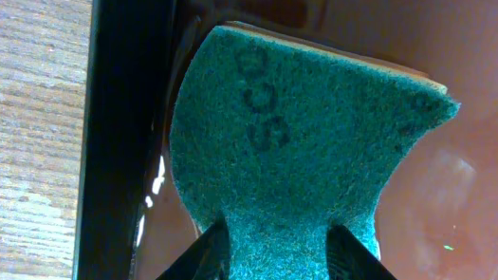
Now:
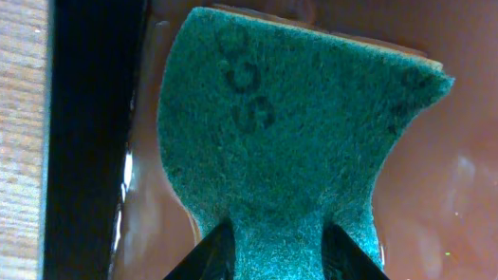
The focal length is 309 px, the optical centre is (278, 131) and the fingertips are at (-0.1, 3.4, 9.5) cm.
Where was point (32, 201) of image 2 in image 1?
[45, 219]
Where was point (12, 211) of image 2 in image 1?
[23, 229]
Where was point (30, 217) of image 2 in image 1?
[44, 235]
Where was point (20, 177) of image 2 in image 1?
[31, 196]
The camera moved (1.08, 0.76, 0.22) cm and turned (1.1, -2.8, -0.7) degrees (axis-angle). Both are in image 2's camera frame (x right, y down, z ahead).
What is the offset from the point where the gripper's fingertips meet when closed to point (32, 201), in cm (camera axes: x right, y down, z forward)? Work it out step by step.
Same point in image 1: (45, 219)
Lens distortion: small
Corrected for the turn = (45, 219) rotated by (-1.1, 2.8, 0.7) degrees = (66, 220)
Shift in x = 66 - 32 = 34 px
Pixels from centre = 66 - 278 = -212 px
Depth = (focal length * move right - pixels from centre * move ahead) / shift = (309 * 1.08 - (-212) * 0.22) / 34 = (333.72 - (-46.64)) / 34 = 380.36 / 34 = 11.2 cm
Right of the camera = (x - centre x) * depth / focal length = (32 - 278) * 11.2 / 309 = -8.9 cm
Down from the camera = (y - centre y) * depth / focal length = (201 - 131) * 11.2 / 309 = 2.5 cm
Offset = (right, down, depth) - fingertips = (-8.9, 2.5, 11.2) - (-0.1, 3.4, 9.5) = (-8.8, -0.9, 1.7) cm
Between the fingers? no
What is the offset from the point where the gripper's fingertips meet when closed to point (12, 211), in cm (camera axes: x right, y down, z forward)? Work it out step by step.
Same point in image 1: (23, 229)
Lens distortion: small
Corrected for the turn = (23, 229) rotated by (-1.1, 2.8, 0.7) degrees = (45, 229)
Shift in x = 45 - 12 = 33 px
Pixels from centre = 45 - 278 = -233 px
Depth = (focal length * move right - pixels from centre * move ahead) / shift = (309 * 1.08 - (-233) * 0.22) / 33 = (333.72 - (-51.26)) / 33 = 384.98 / 33 = 11.7 cm
Right of the camera = (x - centre x) * depth / focal length = (12 - 278) * 11.7 / 309 = -10.1 cm
Down from the camera = (y - centre y) * depth / focal length = (211 - 131) * 11.7 / 309 = 3.0 cm
Offset = (right, down, depth) - fingertips = (-10.1, 3.0, 11.7) - (-0.1, 3.4, 9.5) = (-10.0, -0.4, 2.2) cm
Between the fingers? no
